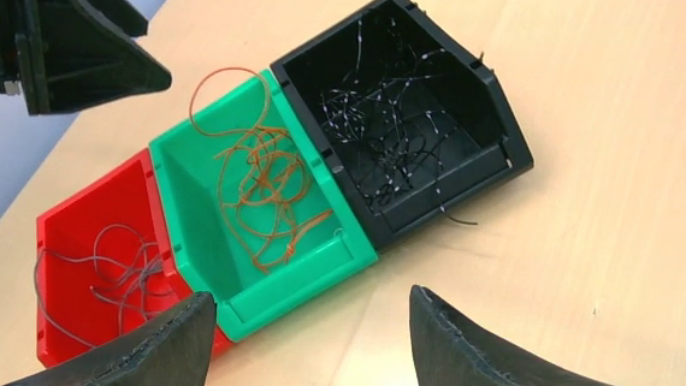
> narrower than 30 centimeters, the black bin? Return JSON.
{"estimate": true}
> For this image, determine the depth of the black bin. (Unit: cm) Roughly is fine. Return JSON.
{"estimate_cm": 40}
